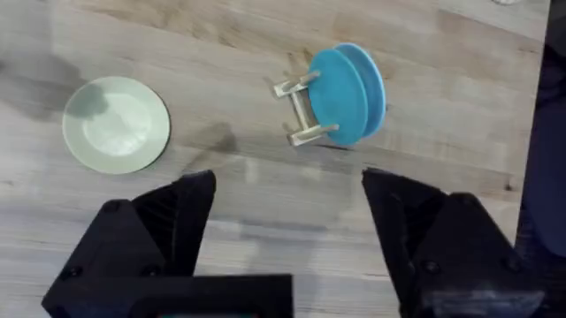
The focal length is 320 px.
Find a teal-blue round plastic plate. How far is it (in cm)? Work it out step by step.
Pixel: (337, 91)
Endpoints: (326, 49), (349, 144)
Apparent size = √((349 - 326)² + (144 - 49)²) = 98 px
Actual size ≈ 11.2 cm
Distance = focal length · actual size / apparent size = 320 · 11.2 / 98 = 36.6 cm
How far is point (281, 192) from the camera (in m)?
0.434
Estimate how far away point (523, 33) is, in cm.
53.3
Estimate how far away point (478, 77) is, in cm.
51.2
